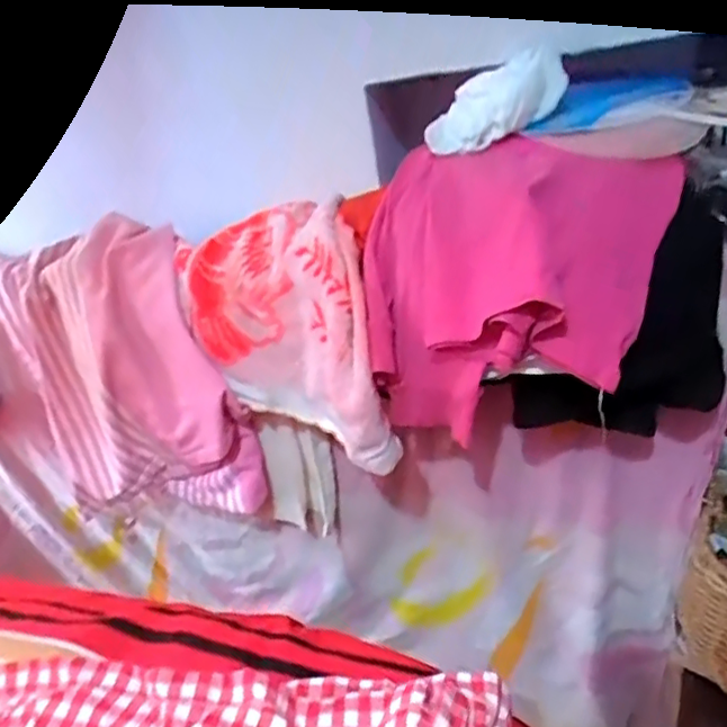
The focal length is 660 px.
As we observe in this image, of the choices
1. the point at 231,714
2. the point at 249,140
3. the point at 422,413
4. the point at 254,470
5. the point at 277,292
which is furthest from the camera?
the point at 249,140

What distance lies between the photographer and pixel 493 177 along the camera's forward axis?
576 millimetres

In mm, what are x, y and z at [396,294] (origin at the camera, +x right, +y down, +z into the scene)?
(31, -64, 611)

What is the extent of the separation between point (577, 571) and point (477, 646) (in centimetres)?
20.9

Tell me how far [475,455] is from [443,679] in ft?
1.10

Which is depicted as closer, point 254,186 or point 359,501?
point 359,501

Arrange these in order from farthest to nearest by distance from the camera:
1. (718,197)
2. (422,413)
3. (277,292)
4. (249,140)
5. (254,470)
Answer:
(249,140)
(254,470)
(277,292)
(422,413)
(718,197)

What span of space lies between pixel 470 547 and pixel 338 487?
0.20 metres

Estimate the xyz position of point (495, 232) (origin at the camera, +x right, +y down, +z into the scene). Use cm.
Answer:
(10.6, -10.5, 53.1)

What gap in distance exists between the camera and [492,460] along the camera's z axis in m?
0.79

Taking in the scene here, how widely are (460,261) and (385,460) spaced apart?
21.1 centimetres

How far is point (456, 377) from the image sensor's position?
1.975ft

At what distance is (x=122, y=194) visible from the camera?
1.28 metres

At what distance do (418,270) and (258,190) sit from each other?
26.25 inches

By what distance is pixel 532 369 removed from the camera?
568 millimetres

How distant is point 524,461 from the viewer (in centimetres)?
78.0

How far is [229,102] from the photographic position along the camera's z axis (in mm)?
1101

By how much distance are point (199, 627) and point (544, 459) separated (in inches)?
16.51

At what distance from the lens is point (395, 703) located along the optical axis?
464 mm

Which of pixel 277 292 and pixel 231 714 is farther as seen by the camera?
pixel 277 292

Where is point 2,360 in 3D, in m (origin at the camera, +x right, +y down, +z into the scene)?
(-0.527, -0.004, 0.971)

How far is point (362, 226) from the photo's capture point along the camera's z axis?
2.156 ft
